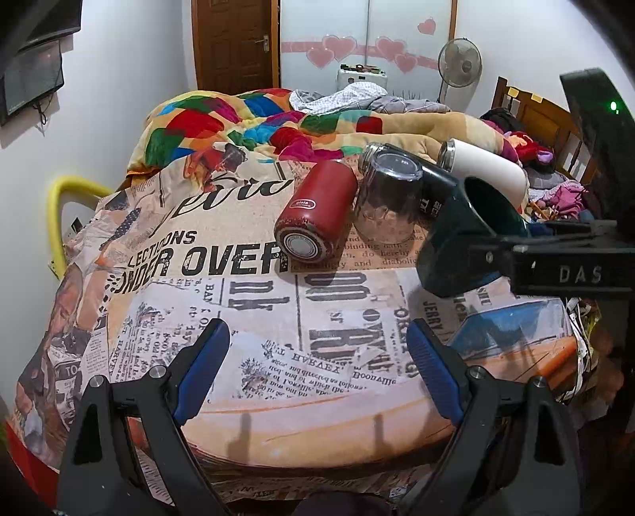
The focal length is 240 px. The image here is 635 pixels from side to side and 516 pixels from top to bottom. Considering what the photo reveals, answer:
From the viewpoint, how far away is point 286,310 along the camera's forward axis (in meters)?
0.209

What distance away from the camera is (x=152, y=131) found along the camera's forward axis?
0.553 meters

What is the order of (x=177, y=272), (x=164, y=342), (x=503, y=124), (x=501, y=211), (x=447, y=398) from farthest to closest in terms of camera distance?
1. (x=503, y=124)
2. (x=177, y=272)
3. (x=164, y=342)
4. (x=501, y=211)
5. (x=447, y=398)

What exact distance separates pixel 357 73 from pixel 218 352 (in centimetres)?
188.0

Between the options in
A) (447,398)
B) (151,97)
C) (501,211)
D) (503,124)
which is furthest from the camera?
(151,97)

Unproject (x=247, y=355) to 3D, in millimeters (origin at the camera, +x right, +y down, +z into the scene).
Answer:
(-58, 82, 182)

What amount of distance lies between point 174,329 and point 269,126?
27.68 inches

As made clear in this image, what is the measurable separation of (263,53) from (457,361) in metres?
2.781

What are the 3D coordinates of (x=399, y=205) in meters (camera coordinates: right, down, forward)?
(0.078, -0.049, 0.226)

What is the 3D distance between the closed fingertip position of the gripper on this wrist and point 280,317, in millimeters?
83

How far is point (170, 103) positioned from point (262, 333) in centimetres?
89.1

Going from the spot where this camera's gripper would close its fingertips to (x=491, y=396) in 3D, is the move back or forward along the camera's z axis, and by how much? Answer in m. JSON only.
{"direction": "back", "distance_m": 0.077}

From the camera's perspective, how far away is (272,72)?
5.034ft

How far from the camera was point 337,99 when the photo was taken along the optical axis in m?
0.834

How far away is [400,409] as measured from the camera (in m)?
0.152

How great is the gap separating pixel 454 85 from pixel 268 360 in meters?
2.013

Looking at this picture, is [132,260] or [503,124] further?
[503,124]

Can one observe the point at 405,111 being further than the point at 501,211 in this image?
Yes

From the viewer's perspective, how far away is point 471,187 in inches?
5.81

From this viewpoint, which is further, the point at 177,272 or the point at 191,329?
the point at 177,272

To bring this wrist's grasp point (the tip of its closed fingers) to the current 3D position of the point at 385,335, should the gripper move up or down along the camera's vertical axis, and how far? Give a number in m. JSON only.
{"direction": "down", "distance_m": 0.032}

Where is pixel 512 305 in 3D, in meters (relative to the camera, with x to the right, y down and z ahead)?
(0.216, 0.056, 0.205)

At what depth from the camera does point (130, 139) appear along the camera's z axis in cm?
116.3

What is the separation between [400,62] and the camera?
4.916 feet

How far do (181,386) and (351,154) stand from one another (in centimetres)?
59.8

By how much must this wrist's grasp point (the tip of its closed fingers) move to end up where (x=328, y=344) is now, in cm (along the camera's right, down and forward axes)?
(0.9, 3.7, 5.9)
